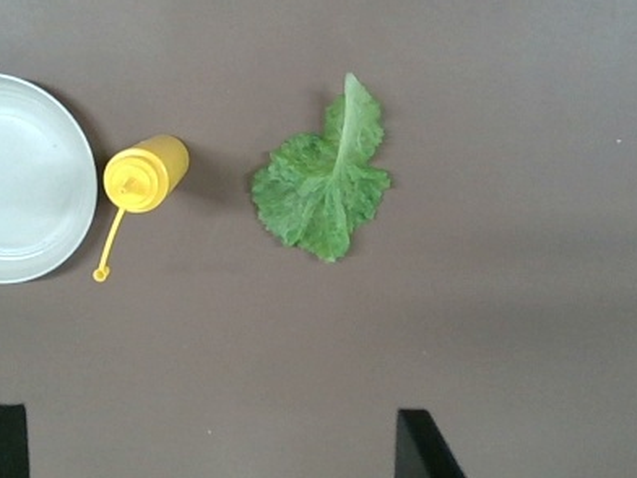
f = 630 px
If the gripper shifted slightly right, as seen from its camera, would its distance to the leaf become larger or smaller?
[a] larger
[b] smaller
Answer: b
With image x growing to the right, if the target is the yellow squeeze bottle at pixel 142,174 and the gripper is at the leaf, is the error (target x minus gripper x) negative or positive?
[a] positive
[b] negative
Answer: b
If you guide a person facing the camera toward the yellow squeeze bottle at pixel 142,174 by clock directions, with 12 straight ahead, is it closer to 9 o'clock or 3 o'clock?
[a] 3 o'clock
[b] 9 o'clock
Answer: a
